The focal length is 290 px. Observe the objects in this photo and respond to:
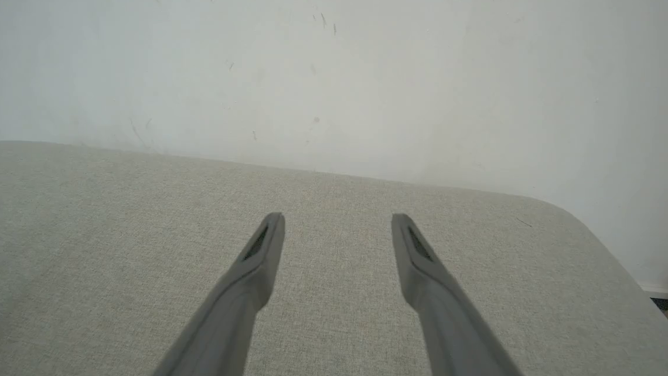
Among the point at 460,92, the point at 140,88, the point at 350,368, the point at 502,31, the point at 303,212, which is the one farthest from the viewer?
the point at 140,88

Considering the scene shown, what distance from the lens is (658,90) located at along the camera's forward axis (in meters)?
0.427

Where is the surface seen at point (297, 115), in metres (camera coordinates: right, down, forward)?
(-0.068, -0.134, 0.541)

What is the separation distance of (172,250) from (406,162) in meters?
0.425

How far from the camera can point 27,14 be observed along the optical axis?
0.498 meters

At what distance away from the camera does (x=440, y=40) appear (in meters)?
0.436

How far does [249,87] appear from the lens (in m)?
0.521

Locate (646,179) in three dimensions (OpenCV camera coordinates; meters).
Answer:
(0.592, -0.016, 0.513)

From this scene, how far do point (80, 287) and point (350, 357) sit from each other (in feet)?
0.771

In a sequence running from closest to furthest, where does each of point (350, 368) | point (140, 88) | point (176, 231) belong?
point (350, 368) < point (176, 231) < point (140, 88)

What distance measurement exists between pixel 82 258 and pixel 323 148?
0.398 m

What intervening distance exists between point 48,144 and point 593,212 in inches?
40.91

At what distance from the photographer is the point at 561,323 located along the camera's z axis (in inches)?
10.17

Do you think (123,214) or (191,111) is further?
(191,111)

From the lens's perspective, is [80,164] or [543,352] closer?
[543,352]

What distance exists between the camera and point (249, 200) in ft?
1.223

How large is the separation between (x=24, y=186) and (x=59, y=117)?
35.3cm

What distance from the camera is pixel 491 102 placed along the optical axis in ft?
1.571

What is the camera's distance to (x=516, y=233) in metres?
0.370

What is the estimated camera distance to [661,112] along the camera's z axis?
0.444 meters

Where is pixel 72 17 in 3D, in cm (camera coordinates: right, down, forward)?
(-46.3, -30.2, 49.1)

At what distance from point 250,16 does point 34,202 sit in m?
0.384
